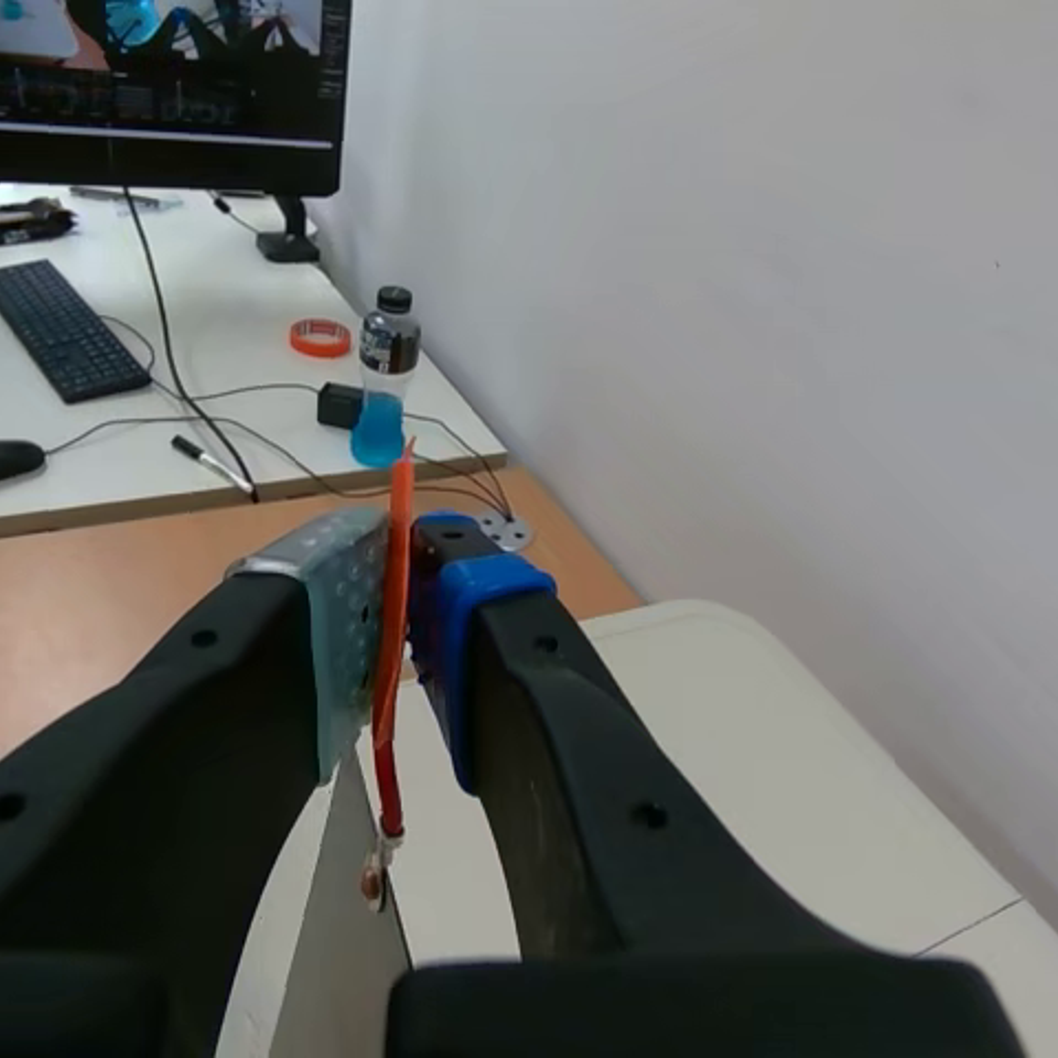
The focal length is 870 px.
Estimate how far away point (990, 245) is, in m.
0.58
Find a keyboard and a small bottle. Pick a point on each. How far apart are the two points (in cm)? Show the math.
Keyboard: at (87, 364), depth ≈ 110.7 cm
Small bottle: at (391, 340), depth ≈ 96.8 cm
Gap in the image plane ≈ 40.8 cm
Depth gap = 110.7 − 96.8 = 13.9 cm
Distance = √(gap in the image plane² + depth gap²) = √(40.8² + 13.9²) = 43.1 cm
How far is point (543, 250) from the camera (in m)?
1.03
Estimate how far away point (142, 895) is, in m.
0.07
